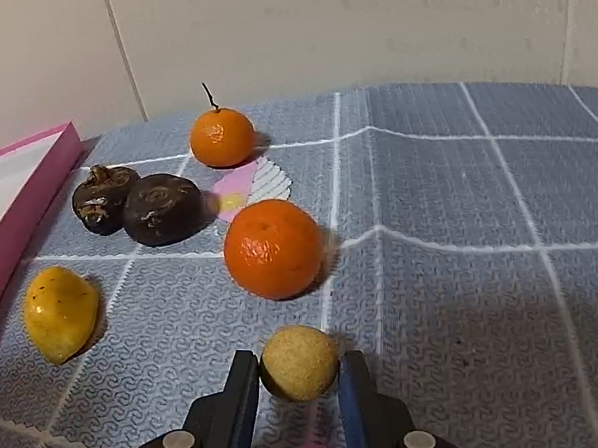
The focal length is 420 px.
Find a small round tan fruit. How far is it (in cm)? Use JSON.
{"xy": [301, 363], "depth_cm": 11.3}
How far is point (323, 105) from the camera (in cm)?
30.4
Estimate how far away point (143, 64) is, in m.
0.320
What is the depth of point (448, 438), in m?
0.114
